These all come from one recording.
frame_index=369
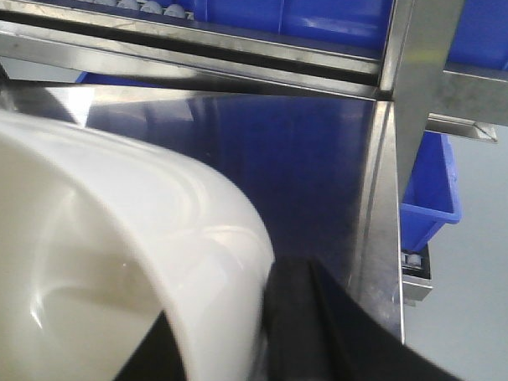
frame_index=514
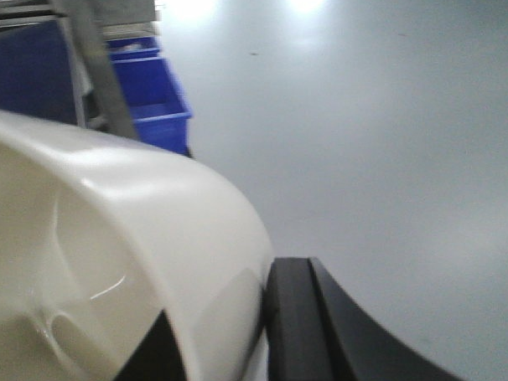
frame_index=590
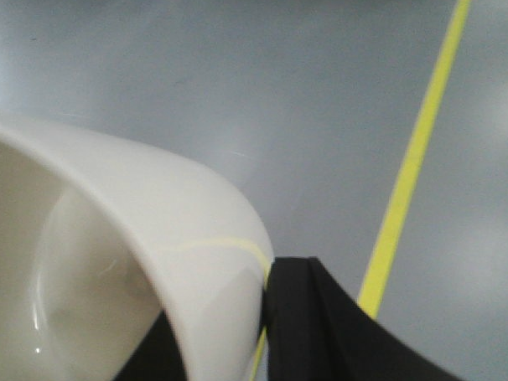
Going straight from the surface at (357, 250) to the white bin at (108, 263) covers 1.215 meters.
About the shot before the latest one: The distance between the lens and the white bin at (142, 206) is 0.085 meters.
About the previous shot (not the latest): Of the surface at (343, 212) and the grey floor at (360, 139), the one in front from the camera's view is the surface at (343, 212).
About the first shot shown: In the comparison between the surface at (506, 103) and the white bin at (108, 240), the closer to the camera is the white bin at (108, 240).
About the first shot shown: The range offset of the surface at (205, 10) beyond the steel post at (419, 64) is 0.090 meters.
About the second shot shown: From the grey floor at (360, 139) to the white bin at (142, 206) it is 1.598 meters.
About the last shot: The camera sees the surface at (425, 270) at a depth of 1.271 meters.
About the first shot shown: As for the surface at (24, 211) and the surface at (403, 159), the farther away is the surface at (403, 159).
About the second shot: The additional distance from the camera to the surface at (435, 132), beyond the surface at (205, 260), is 1.541 meters.
